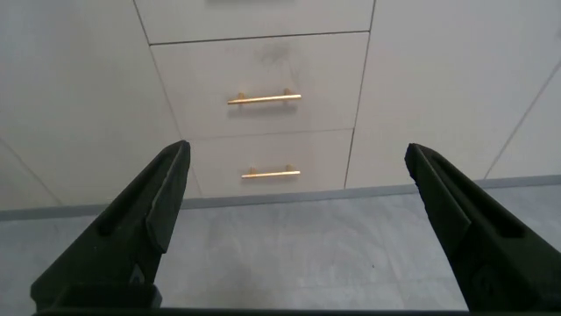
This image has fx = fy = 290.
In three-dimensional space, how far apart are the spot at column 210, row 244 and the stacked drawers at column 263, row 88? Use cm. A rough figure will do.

Straight line: 50 cm.

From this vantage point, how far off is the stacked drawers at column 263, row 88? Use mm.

I'd estimate 642 mm.

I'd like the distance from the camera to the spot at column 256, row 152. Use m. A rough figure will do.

Depth: 0.79 m.

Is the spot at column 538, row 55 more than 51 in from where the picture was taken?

no

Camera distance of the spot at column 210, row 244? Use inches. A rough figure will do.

The spot at column 210, row 244 sits about 34 in away.

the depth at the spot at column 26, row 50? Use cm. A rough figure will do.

It's roughly 54 cm from the lens.

